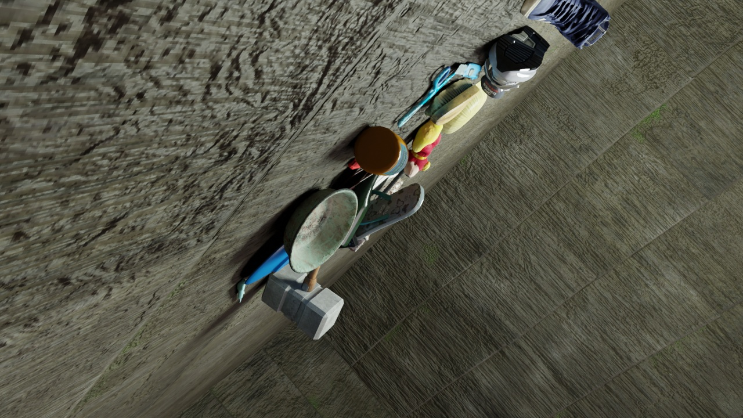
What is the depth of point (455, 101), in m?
0.930
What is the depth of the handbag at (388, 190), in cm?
127.7
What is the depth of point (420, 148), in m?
1.085
